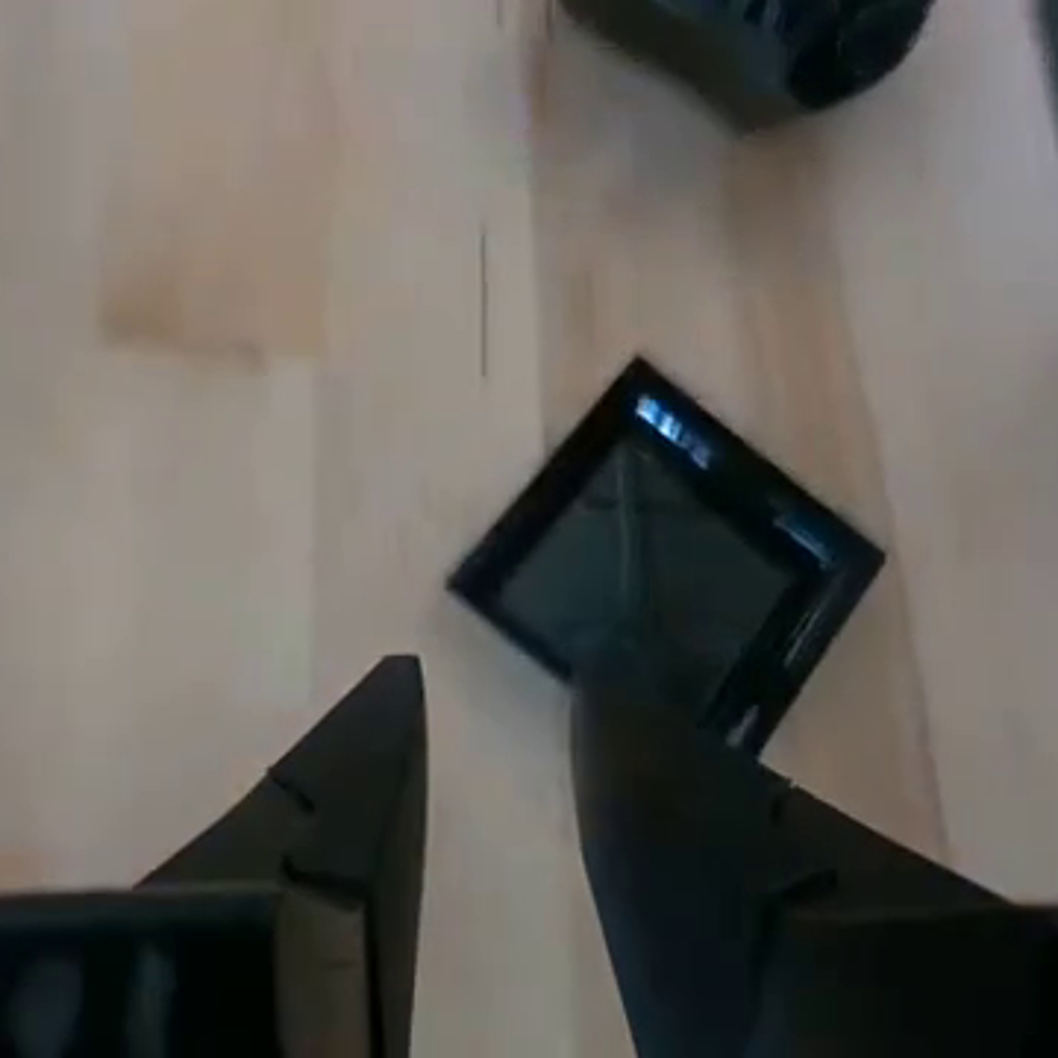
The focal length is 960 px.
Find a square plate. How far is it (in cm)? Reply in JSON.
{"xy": [668, 568], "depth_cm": 18.2}
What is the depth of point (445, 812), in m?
0.170
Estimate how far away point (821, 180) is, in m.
0.221
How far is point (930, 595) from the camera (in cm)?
19.7
